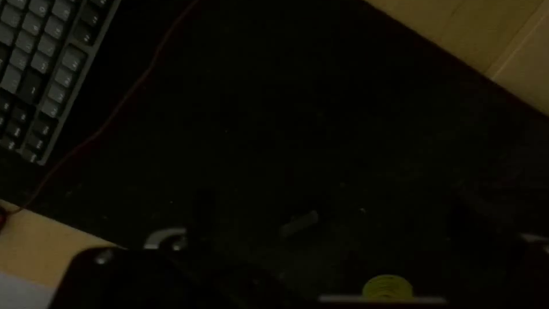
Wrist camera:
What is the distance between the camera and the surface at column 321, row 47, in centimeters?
The camera is 41.5 centimeters from the surface at column 321, row 47.

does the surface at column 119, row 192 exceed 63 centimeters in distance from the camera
No.

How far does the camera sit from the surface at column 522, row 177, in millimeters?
Roughly 494 millimeters.

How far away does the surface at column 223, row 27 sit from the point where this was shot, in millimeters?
About 403 millimeters from the camera.

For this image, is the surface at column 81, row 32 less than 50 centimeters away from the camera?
Yes.

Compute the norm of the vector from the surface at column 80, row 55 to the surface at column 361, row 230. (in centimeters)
Roughly 36.9 centimeters.

